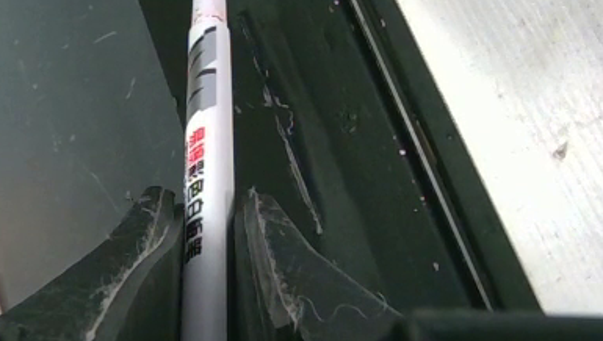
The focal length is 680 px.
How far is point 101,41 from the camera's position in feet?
1.54

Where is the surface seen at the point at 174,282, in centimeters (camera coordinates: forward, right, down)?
(11.0, -2.1, 1.8)

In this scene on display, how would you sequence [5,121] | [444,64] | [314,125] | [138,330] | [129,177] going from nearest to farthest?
[138,330] < [444,64] < [314,125] < [129,177] < [5,121]

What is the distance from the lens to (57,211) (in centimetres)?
50.9

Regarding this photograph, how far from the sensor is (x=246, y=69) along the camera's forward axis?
397mm

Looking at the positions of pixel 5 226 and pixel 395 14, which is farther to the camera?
pixel 5 226

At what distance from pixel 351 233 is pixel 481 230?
68 millimetres

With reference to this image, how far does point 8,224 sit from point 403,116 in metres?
0.36

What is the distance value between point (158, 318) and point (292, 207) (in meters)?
0.30

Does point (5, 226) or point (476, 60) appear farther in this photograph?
point (5, 226)

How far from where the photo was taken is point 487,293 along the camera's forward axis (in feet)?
1.09

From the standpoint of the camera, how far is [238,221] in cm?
12.2

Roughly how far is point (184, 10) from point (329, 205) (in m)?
0.16

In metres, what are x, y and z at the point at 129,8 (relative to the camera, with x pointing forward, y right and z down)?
(0.451, -0.118, -0.111)

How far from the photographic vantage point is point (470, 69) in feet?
1.07

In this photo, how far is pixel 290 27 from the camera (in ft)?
1.25

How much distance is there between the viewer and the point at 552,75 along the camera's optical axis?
0.31 meters

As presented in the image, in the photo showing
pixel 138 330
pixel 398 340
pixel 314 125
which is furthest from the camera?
pixel 314 125

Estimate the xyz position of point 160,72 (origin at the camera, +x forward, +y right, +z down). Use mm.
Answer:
(437, -93, -64)

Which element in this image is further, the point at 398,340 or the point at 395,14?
the point at 395,14

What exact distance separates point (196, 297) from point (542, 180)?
0.23m

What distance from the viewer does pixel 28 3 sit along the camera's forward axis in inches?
20.40
